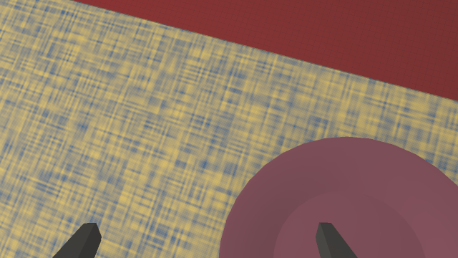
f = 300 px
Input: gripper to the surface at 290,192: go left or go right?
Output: right
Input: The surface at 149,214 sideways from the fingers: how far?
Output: left: 7.6 cm
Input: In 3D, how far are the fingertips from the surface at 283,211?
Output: roughly 17.8 cm
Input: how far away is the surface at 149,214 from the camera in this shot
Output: roughly 31.9 cm
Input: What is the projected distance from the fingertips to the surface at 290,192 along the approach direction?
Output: roughly 12.4 cm
